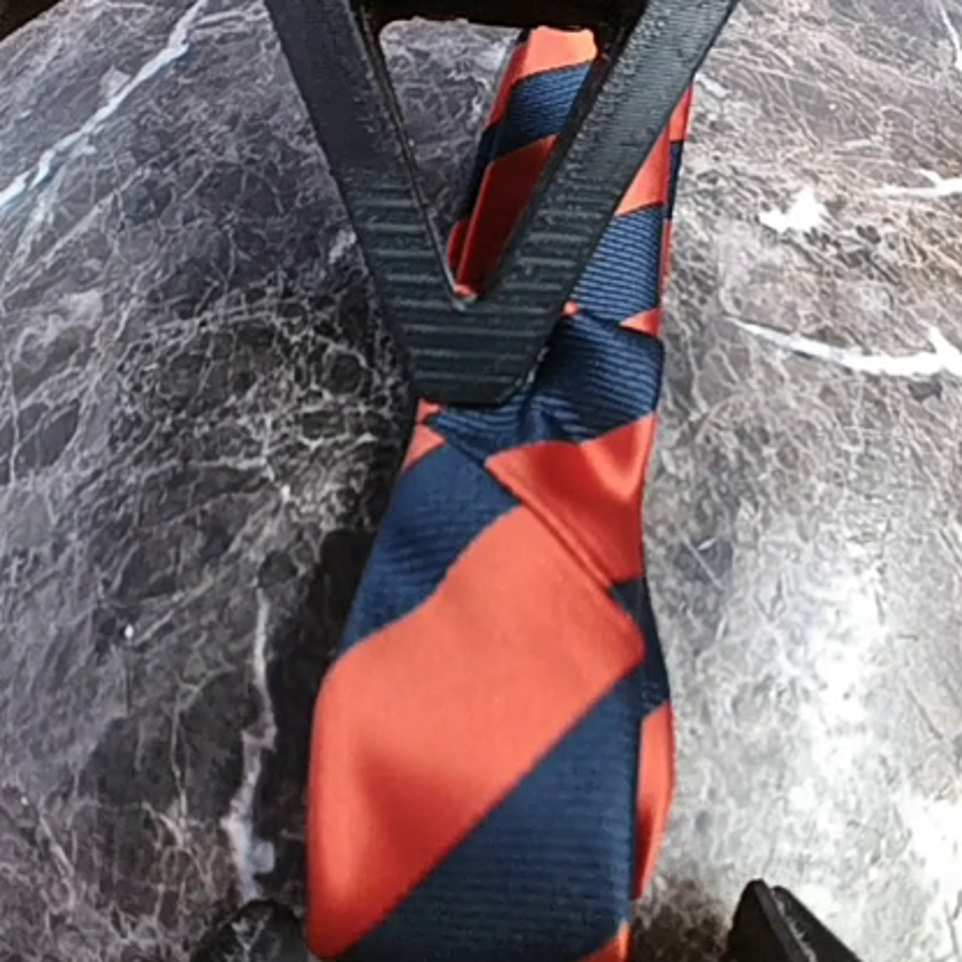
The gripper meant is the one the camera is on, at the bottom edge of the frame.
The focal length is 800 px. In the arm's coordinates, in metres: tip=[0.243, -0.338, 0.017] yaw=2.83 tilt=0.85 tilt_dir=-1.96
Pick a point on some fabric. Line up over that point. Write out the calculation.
Fabric: at (492, 745)
Going straight down, the gripper lands at: (521, 937)
Error right in the image: about -0.004 m
Error up in the image: about 0.023 m
Image right, in the arm's axes = (cos(yaw), sin(yaw)) = (cos(2.83), sin(2.83)) = (-0.952, 0.307)
Image up, in the arm's axes = (-sin(yaw), cos(yaw)) = (-0.307, -0.952)
Move = error right * image right + error up * image up = -0.004 * (-0.952, 0.307) + 0.023 * (-0.307, -0.952) = (-0.003, -0.023) m
Target = tip + move = (0.243, -0.338) + (-0.003, -0.023) = (0.240, -0.361) m
Length of the move = sqrt((-0.003)^2 + (-0.023)^2) = 0.023 m
Lined up before the move (within 0.02 m)? 0.023 >= 0.02, so no
